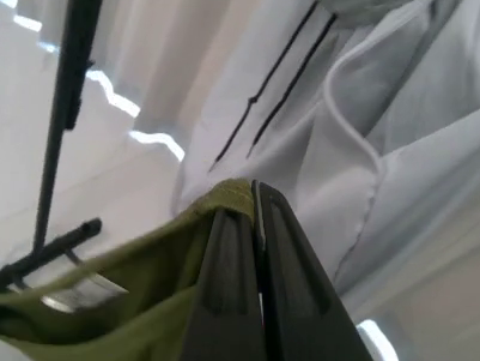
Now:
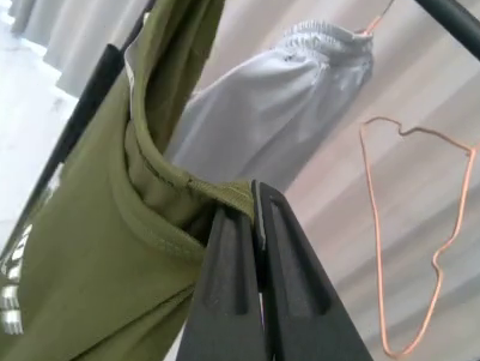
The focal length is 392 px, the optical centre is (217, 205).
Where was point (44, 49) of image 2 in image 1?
[17, 1]
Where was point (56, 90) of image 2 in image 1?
[43, 46]
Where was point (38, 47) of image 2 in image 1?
[9, 0]
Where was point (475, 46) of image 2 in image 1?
out of view
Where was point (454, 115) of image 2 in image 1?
out of view
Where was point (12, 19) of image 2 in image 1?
out of view
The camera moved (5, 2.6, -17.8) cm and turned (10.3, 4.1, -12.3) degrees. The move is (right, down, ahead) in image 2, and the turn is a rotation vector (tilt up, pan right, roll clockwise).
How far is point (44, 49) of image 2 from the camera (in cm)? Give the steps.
Match in image 1: (17, 1)
Lens distortion: small
Without the rotation = (17, 1) rotated by (-10.3, -4.1, 12.3) degrees = (38, 40)
Parallax in y = 40 − 49 = -9 px, too small to triangulate
Depth by eye ≈ 179.3 cm
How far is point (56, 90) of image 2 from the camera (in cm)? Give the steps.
Match in image 1: (43, 46)
Lens distortion: small
Without the rotation = (43, 46) rotated by (-10.3, -4.1, 12.3) degrees = (50, 85)
Parallax in x = 50 − 56 = -6 px, too small to triangulate
Depth by eye ≈ 174.3 cm
